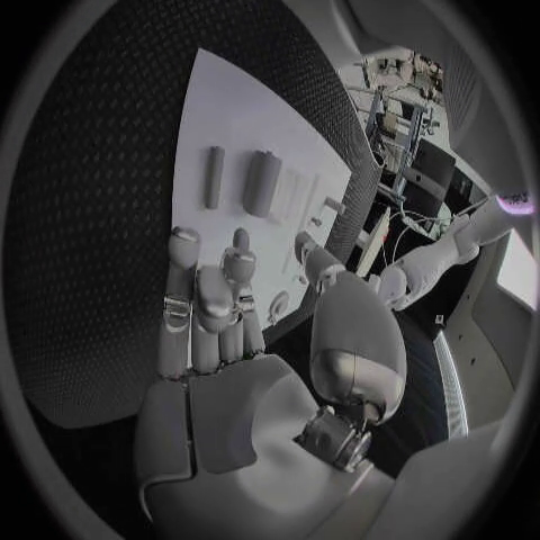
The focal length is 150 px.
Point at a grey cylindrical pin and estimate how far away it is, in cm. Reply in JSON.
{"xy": [264, 168], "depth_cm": 14.4}
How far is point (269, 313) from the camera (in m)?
0.376
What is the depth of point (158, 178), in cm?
11.1
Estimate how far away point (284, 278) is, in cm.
34.2
